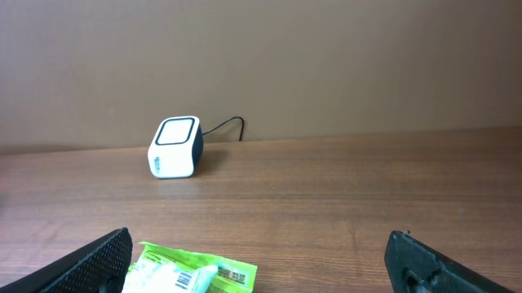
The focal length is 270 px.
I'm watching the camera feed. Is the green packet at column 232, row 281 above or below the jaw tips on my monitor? below
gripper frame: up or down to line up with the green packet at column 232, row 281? down
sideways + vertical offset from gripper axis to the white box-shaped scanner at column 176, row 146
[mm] 158 mm to the left / 138 mm down
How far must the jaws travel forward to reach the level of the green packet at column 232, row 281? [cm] 11.2 cm
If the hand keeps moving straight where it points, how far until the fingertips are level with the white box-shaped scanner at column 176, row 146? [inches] 15.1 in
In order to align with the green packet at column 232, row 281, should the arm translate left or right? left
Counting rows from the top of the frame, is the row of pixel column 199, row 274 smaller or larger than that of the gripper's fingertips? larger
